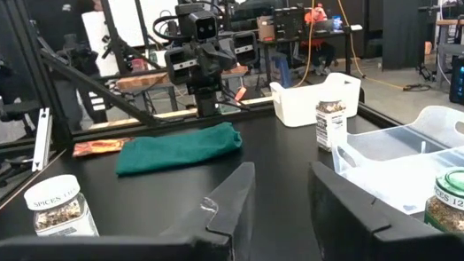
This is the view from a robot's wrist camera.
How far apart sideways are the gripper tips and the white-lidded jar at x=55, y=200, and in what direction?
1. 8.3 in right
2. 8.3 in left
2.

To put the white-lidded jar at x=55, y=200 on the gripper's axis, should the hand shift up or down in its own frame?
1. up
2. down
2.

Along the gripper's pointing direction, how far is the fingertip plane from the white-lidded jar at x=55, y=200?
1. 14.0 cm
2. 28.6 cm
1.

